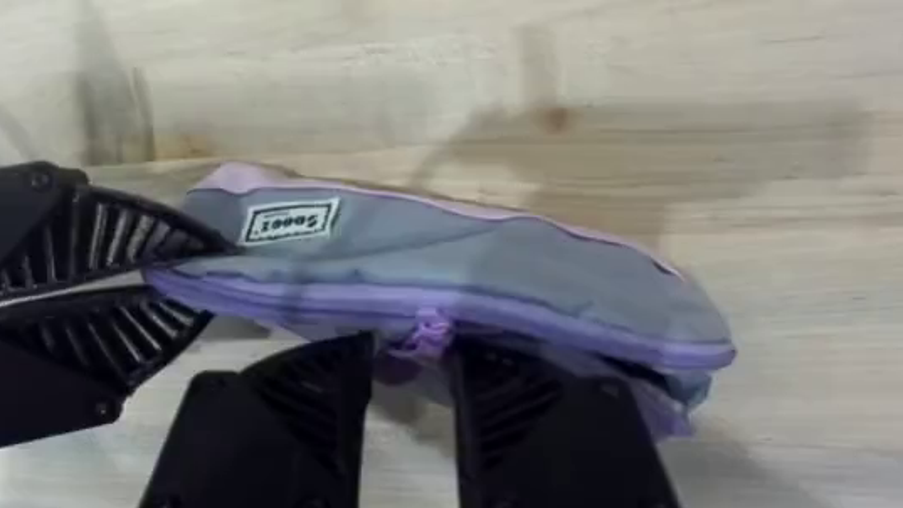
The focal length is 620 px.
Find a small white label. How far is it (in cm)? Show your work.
Position in the image: (281, 221)
Endpoints: (242, 227), (336, 215)
Span in the image = sqrt((336 - 242)^2 + (227 - 215)^2) = 95 px
Physical span: about 3.6 cm
Distance from the camera = focal length * physical span / span in the image = 620 * 3.6 / 95 = 23.5 cm
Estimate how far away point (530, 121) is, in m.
0.269
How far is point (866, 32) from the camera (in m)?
0.238
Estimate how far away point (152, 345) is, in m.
0.211
